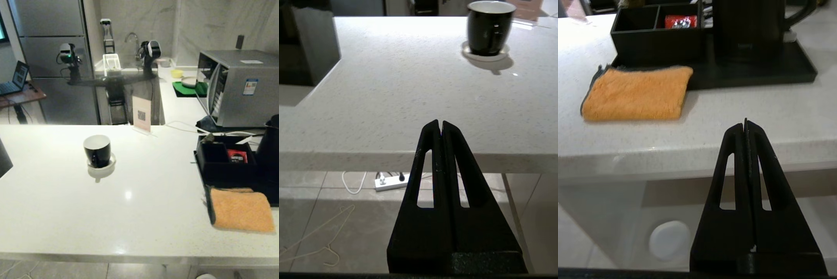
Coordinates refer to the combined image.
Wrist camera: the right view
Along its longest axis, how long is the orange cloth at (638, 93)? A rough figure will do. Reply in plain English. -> From one end to the other, the orange cloth at (638, 93) is roughly 6 in.
